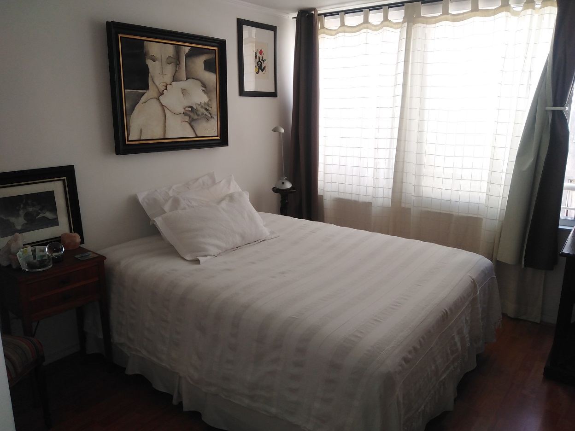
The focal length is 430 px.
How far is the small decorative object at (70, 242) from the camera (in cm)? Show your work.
Edges: (60, 241), (80, 241)
Actual span: about 11.6 cm
Span in pixels = 80 - 60 = 20 px
Depth = focal length * actual span / span in pixels = 430 * 11.6 / 20 = 249.4 cm
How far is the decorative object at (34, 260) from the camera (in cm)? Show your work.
Edges: (17, 258), (51, 258)
Actual span: about 17.3 cm
Span in pixels = 51 - 17 = 34 px
Depth = focal length * actual span / span in pixels = 430 * 17.3 / 34 = 218.8 cm
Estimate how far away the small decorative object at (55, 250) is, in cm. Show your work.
Edges: (55, 241), (55, 262)
Actual span: about 11.1 cm
Span in pixels = 262 - 241 = 21 px
Depth = focal length * actual span / span in pixels = 430 * 11.1 / 21 = 227.3 cm
